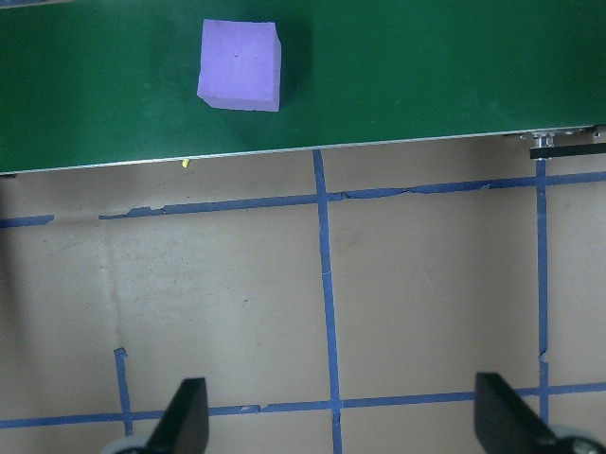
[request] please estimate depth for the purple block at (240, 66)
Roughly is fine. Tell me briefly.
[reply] 0.36 m from the camera.
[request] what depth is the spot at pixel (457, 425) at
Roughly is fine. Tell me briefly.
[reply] Depth: 0.51 m.
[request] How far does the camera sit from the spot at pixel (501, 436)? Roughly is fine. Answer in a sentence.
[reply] Its depth is about 0.13 m.
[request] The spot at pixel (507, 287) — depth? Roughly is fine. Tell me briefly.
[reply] 0.49 m from the camera.
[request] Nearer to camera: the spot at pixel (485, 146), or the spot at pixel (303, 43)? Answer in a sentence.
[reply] It's the spot at pixel (303, 43).
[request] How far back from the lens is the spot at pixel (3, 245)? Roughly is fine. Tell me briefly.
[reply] Maybe 0.50 m.
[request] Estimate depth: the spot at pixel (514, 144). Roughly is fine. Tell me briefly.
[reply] Roughly 0.47 m.
